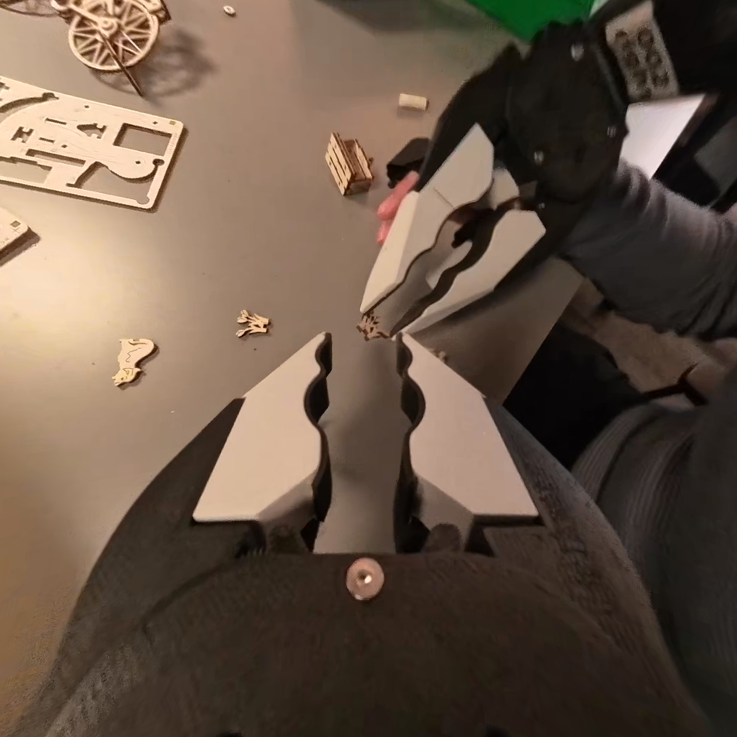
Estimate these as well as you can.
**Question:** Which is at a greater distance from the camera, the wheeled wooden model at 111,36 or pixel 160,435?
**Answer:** The wheeled wooden model at 111,36 is further away.

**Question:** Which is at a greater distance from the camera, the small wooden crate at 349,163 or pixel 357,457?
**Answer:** The small wooden crate at 349,163 is further away.

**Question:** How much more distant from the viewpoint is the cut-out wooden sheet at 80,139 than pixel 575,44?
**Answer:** Something like 86 mm.

